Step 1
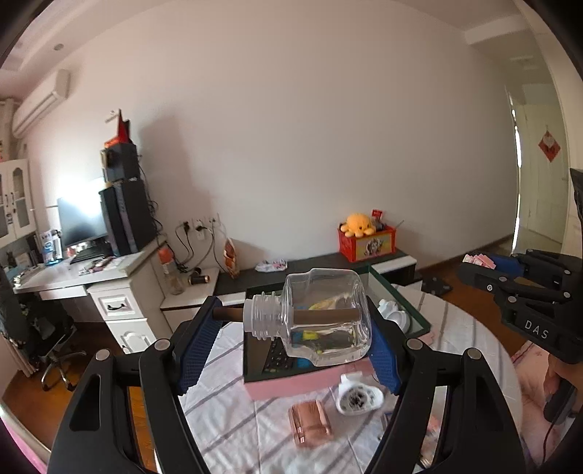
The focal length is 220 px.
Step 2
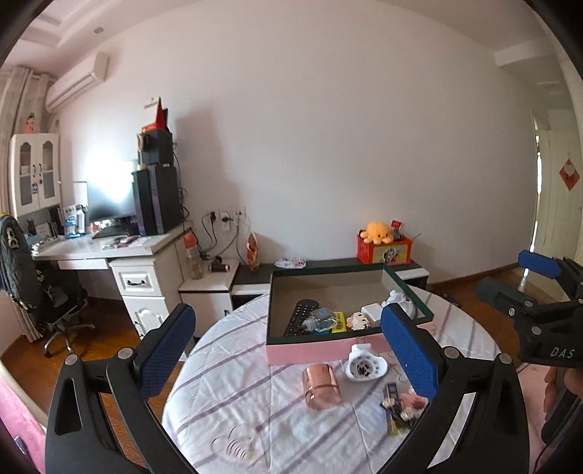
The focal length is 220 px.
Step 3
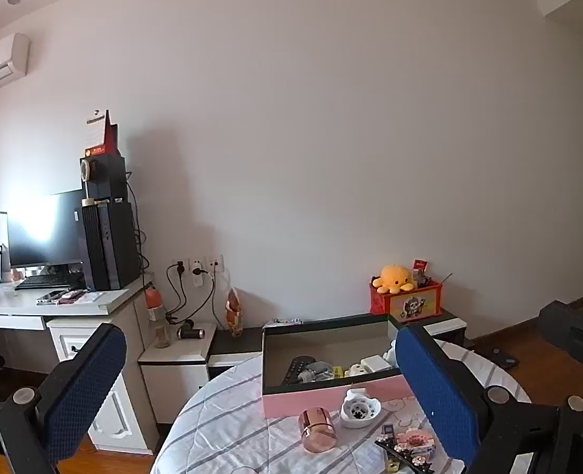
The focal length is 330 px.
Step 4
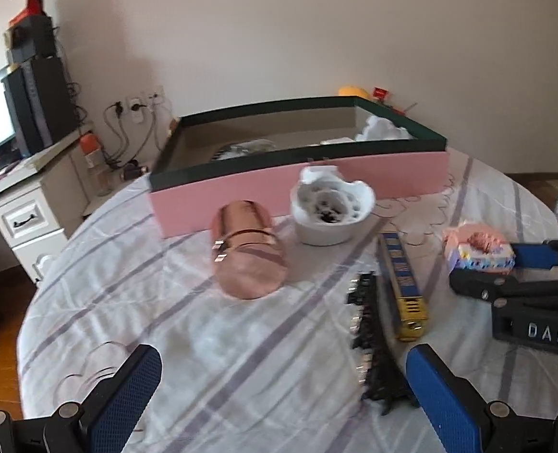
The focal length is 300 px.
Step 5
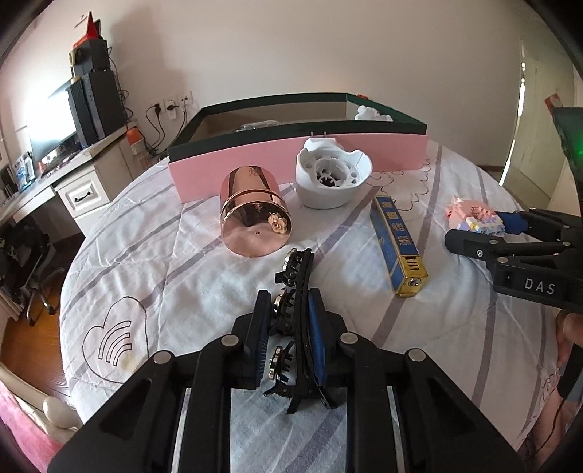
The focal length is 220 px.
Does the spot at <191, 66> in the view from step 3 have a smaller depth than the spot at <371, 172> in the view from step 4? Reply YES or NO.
NO
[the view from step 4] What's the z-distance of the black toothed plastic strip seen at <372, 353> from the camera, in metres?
0.129 m
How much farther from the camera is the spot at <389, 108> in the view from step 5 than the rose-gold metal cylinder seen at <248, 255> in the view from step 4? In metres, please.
0.083 m
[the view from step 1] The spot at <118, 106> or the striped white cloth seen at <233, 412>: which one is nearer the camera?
the striped white cloth seen at <233, 412>
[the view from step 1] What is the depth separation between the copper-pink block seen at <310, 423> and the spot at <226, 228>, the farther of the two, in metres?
1.141 m
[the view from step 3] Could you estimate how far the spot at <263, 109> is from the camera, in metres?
1.516 m
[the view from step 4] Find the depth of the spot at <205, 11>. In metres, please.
0.996 m
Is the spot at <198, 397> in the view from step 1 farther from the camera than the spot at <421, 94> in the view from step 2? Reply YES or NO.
NO
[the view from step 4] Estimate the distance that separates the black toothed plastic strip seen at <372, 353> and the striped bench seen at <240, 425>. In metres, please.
0.072 m
